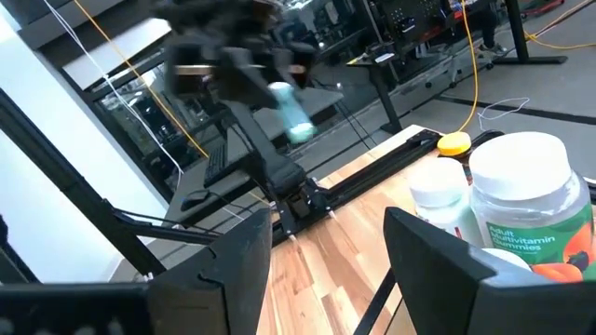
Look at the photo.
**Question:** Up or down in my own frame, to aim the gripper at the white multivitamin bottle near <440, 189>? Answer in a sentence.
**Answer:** For pointing at the white multivitamin bottle near <440, 189>, the required vertical shift in the gripper frame is down.

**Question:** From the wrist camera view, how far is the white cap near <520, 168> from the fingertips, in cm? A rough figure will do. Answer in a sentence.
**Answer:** The separation between the fingertips and the white cap near <520, 168> measures 13 centimeters.

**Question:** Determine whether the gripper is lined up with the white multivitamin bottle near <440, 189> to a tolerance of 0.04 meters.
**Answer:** nope

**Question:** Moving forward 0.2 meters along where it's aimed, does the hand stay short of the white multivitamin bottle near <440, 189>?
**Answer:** nope

